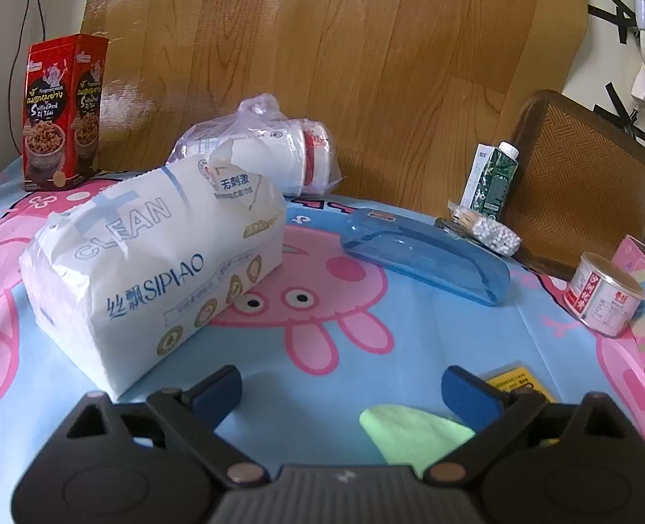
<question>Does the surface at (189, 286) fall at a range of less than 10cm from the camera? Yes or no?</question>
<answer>no</answer>
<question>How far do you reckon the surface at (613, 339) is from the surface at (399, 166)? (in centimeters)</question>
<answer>Close to 34.7cm.</answer>
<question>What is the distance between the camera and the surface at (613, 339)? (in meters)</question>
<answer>Its depth is about 0.232m.</answer>
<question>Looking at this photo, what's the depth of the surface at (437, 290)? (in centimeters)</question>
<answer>Roughly 25.3cm from the viewpoint.</answer>
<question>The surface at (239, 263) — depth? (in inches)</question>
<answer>The camera is 7.3in from the surface at (239, 263).</answer>
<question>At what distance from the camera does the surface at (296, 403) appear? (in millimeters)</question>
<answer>Depth: 146mm.</answer>
